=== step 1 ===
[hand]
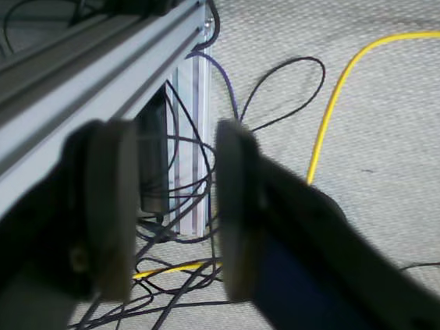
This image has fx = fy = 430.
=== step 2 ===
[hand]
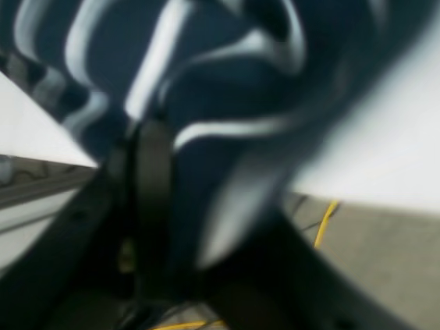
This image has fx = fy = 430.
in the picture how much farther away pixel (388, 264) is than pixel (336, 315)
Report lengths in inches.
34.9 inches
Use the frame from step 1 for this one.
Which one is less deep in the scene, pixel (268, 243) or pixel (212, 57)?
Pixel (268, 243)
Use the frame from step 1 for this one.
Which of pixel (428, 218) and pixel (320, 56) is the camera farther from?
Pixel (428, 218)
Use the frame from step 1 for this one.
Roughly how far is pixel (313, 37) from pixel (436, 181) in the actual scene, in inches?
12.7 inches
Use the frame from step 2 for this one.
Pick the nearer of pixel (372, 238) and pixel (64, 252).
Pixel (64, 252)
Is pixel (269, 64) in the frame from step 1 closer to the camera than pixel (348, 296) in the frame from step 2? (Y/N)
N
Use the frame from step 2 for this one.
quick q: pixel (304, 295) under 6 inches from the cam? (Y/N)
Y
